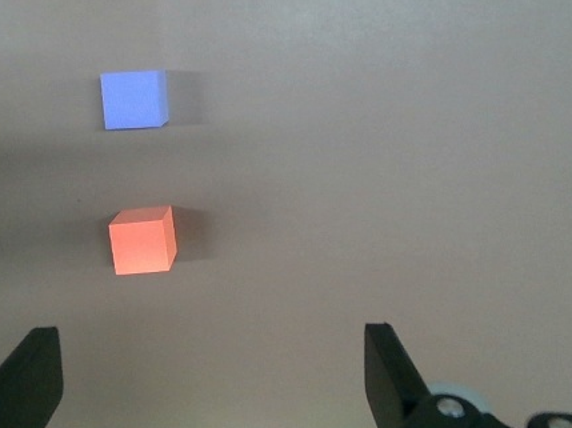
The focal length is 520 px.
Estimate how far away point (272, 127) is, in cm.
61.8
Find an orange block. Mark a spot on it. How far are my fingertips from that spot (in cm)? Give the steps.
Where the fingertips would meet: at (213, 333), depth ≈ 16.4 cm
Orange block: at (142, 231), depth ≈ 58.2 cm
Forward = object depth − fingertip depth = 58.2 − 16.4 = 41.8 cm
Right of the fingertips ≈ -10.8 cm
Down from the fingertips ≈ 3.6 cm
Distance = √(forward² + right² + down²) = √(41.8² + (-10.8)² + 3.6²) = 43.3 cm
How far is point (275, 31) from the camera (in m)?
0.60
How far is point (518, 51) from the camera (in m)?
0.60
